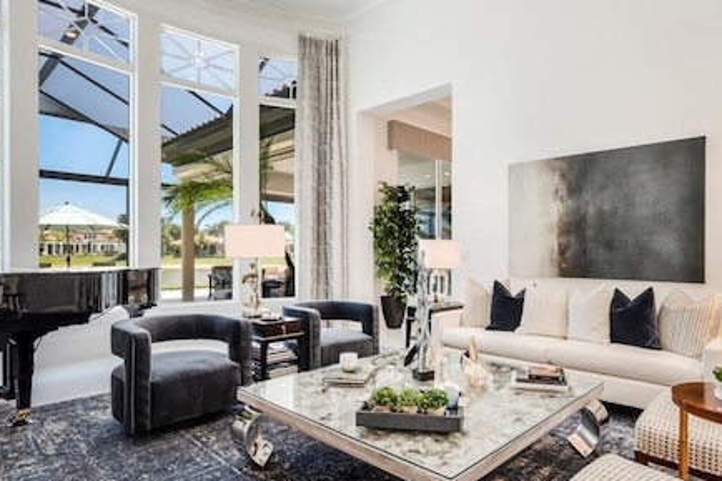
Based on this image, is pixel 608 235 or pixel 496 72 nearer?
pixel 608 235

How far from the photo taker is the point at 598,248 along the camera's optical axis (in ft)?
13.0

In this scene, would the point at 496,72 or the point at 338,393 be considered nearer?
the point at 338,393

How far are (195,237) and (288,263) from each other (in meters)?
1.19

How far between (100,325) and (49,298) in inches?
86.0

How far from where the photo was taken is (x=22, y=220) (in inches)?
191

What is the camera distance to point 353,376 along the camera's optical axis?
2621mm

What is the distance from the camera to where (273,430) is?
9.74ft

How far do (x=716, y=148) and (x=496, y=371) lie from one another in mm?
2488

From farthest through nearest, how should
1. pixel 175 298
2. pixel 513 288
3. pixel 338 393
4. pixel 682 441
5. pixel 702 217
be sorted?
pixel 175 298, pixel 513 288, pixel 702 217, pixel 338 393, pixel 682 441

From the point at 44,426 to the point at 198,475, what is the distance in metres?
1.43

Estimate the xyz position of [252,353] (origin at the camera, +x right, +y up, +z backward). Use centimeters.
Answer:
(-82, -89, -375)

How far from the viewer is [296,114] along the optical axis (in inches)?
257

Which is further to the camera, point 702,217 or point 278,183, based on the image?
point 278,183

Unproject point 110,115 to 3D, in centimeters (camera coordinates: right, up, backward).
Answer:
(-270, 136, -562)

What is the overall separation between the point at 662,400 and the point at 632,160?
229cm

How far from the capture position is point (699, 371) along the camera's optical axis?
8.98 feet

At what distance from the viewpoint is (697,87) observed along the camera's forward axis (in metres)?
3.45

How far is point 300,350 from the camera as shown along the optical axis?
3.94 metres

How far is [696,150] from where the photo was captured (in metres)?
3.39

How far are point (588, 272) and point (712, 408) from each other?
8.27 feet

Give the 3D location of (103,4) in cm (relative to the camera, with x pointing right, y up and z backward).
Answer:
(-266, 248, -545)

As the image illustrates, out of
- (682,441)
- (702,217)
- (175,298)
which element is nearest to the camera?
(682,441)
